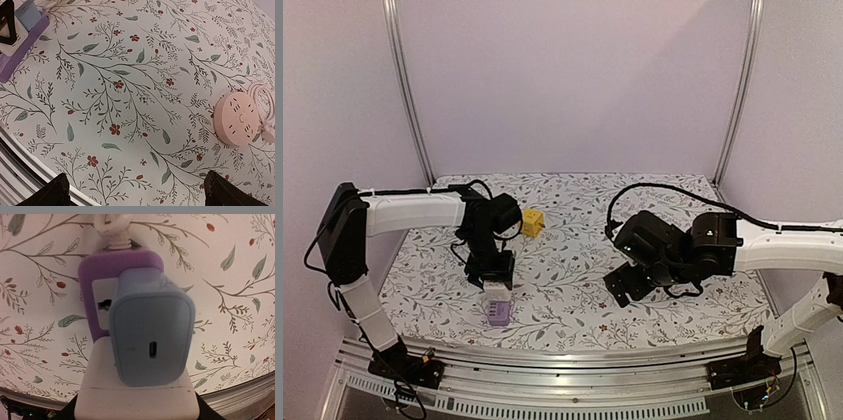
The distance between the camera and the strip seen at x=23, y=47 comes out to 23.7 cm.
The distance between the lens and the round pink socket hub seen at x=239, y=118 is 24.7 cm.
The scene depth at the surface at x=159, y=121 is 25.9 cm.
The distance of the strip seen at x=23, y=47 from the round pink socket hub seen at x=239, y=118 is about 42.4 cm.
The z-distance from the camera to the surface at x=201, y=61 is 29.0 cm.
